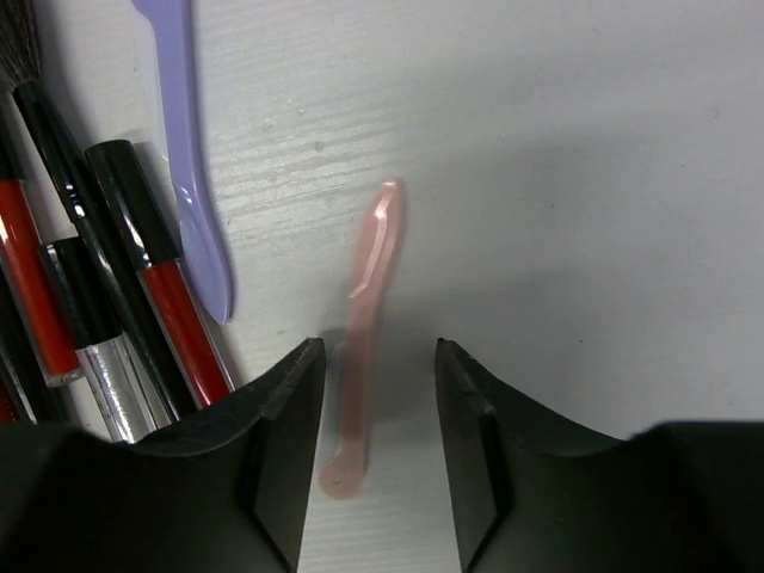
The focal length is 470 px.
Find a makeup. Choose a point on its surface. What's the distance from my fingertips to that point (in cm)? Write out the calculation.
Where the fingertips would meet: pixel (378, 350), depth ~ 14.9 cm
Makeup: pixel (115, 164), depth ~ 13.5 cm
Ahead = object depth - fingertip depth = 13.5 - 14.9 = -1.4 cm
Right of the fingertips ~ -7.6 cm
Down from the fingertips ~ -5.6 cm
Straight-line distance = sqrt(ahead**2 + right**2 + down**2) = sqrt((-1.4)**2 + (-7.6)**2 + (-5.6)**2) = 9.5 cm
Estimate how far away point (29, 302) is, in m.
0.146
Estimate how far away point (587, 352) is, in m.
0.145
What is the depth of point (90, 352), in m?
0.148
